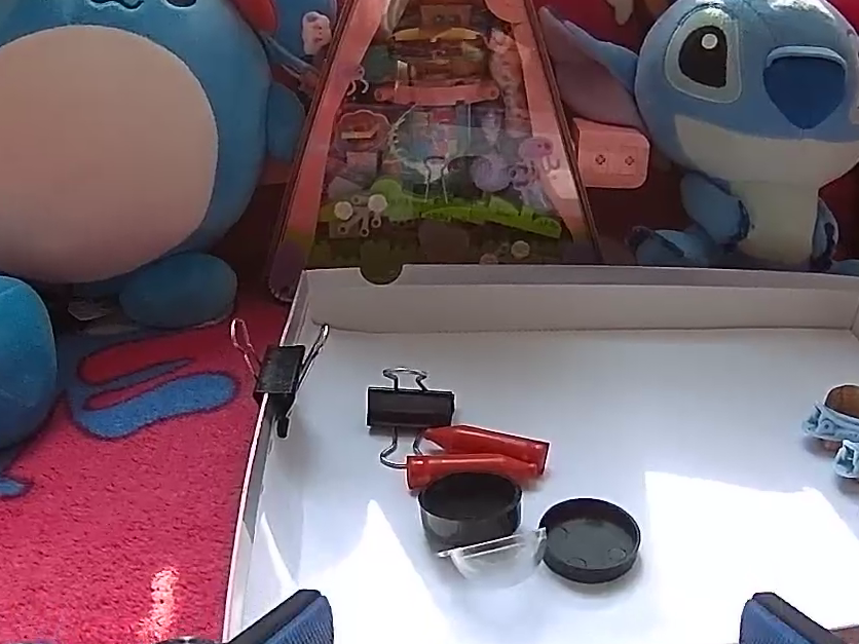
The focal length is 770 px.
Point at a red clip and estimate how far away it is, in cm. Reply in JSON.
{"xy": [451, 438], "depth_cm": 28.1}
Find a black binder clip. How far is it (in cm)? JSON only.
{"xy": [400, 410], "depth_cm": 28.9}
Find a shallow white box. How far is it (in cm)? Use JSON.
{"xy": [668, 386], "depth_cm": 34.0}
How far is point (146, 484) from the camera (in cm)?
25.7
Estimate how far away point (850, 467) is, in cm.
29.3
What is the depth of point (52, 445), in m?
0.266
